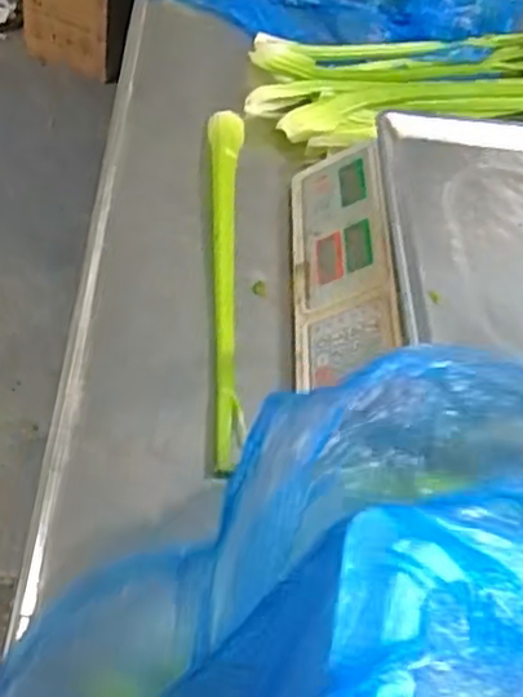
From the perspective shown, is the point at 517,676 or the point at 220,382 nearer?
the point at 517,676

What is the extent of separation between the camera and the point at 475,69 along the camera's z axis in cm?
108.2

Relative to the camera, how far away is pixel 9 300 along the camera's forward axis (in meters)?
1.774

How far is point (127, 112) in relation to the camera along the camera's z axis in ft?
3.428

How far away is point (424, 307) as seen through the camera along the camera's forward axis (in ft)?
2.432

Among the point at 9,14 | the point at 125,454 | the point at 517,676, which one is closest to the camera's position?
the point at 517,676

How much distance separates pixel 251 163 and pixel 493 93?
32.4 cm

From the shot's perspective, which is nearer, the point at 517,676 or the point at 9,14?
the point at 517,676

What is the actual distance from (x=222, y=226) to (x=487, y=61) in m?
0.473

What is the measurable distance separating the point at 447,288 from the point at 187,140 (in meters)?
0.378

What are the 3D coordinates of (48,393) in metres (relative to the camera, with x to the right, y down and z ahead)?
(-0.433, 0.088, 1.627)

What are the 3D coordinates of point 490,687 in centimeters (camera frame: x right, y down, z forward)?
(7.9, 12.0, 31.3)

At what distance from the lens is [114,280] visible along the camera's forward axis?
0.848m

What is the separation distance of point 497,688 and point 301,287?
20.99 inches

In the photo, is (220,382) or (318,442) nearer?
(318,442)

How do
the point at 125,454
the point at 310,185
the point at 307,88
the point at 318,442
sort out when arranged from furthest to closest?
1. the point at 307,88
2. the point at 310,185
3. the point at 125,454
4. the point at 318,442

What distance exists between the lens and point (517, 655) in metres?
0.321

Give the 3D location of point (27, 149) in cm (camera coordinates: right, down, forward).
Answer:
(-54.2, -46.5, 183.0)

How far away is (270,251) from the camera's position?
0.855 meters

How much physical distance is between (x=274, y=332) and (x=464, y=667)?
544mm

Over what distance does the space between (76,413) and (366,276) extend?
296mm

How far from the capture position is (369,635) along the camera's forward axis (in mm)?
315

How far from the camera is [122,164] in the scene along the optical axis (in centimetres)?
96.8
